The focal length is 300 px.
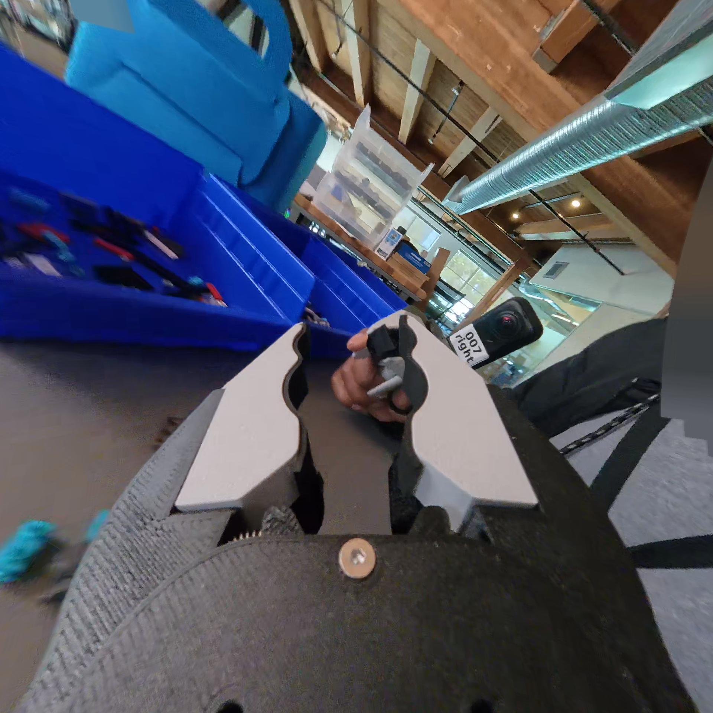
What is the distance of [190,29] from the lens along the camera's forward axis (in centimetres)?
40.5

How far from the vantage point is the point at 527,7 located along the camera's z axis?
2.70 m

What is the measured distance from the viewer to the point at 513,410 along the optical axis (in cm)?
8.5

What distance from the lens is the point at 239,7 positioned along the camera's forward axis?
448.2 centimetres

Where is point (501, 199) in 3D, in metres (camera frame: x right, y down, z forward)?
(2.110, -2.284, 4.365)

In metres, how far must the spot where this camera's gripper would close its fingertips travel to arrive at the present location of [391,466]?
0.21

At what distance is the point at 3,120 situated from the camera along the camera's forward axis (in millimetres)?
276

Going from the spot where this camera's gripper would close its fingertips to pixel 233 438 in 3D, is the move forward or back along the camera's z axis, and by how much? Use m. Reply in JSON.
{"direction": "back", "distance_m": 0.076}

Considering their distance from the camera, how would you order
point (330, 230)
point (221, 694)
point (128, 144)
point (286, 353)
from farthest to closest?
point (330, 230)
point (128, 144)
point (286, 353)
point (221, 694)

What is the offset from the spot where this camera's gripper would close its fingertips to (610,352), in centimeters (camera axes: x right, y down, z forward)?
(29.5, 1.2, 19.6)

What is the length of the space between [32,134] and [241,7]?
6734 millimetres

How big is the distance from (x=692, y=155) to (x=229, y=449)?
4.77 meters

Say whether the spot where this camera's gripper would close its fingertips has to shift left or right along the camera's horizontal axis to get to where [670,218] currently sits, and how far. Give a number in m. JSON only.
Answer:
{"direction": "right", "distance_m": 3.294}

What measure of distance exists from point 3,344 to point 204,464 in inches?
7.52

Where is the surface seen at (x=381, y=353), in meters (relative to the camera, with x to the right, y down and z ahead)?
(0.015, -0.002, 0.185)

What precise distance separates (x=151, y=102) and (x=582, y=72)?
13.445 ft

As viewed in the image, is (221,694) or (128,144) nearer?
(221,694)

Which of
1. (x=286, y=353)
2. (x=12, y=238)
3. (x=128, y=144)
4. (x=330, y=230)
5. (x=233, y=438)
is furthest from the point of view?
(x=330, y=230)

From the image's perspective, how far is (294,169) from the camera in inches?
19.83

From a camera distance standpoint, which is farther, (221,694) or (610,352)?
(610,352)

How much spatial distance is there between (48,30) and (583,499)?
3912 millimetres

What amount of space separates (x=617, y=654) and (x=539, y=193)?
614.7 centimetres

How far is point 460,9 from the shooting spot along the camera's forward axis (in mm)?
2755

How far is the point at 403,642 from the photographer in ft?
0.14

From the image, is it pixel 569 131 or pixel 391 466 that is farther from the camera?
pixel 569 131

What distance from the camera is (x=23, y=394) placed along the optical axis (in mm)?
154

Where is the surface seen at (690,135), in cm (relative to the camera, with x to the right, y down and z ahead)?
(272.5, -180.6, 244.3)
